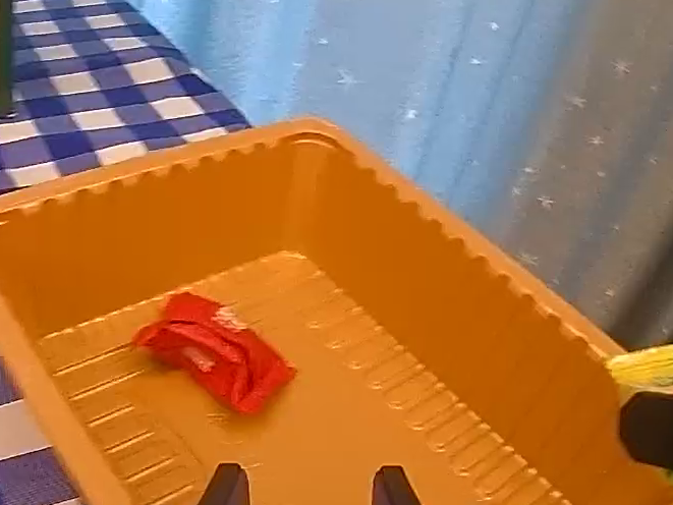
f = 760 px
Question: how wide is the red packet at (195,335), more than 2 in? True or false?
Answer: False.

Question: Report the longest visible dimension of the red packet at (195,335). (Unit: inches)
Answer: ~2.4 in.

